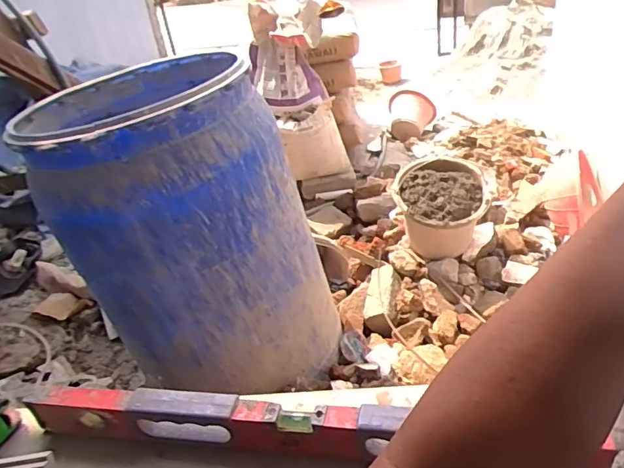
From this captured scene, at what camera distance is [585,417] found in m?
0.23

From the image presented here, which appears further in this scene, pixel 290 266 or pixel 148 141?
pixel 290 266

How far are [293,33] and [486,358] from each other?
161.5cm

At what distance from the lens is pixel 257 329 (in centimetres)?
97.3

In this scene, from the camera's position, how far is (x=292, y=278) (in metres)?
1.00

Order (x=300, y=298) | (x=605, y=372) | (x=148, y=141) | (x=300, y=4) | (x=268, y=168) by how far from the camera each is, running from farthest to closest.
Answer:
(x=300, y=4) > (x=300, y=298) > (x=268, y=168) > (x=148, y=141) > (x=605, y=372)

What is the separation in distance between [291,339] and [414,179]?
59.2cm

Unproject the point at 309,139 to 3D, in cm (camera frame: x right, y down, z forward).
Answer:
(-0.8, -34.7, 183.8)

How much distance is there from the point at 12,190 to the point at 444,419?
161.8cm

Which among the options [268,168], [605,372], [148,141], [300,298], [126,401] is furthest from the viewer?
[300,298]

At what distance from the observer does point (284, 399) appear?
54.9 centimetres

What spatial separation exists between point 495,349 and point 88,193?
657 mm

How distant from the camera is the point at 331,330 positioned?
1160 mm

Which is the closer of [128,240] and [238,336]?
[128,240]

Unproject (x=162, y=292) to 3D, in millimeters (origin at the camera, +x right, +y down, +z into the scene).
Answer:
(-251, 99, 872)

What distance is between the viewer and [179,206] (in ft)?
2.68

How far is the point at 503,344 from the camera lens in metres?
0.24

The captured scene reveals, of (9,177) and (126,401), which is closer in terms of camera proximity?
(126,401)

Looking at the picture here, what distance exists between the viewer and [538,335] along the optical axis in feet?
0.77

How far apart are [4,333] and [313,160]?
110.3 cm

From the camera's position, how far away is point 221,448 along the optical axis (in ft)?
1.65

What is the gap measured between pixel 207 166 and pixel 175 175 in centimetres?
5.3

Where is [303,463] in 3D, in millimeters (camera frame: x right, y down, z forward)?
(-8, 221, 483)
